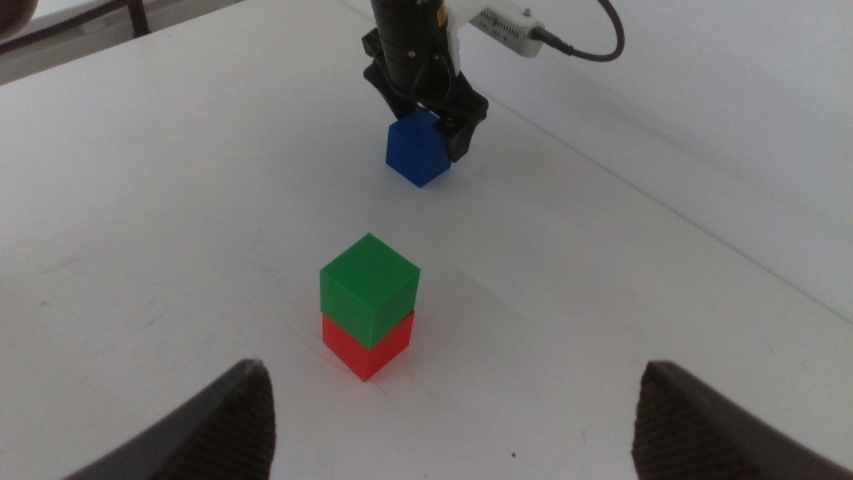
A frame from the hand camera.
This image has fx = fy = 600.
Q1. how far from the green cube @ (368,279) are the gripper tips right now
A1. About 12 in

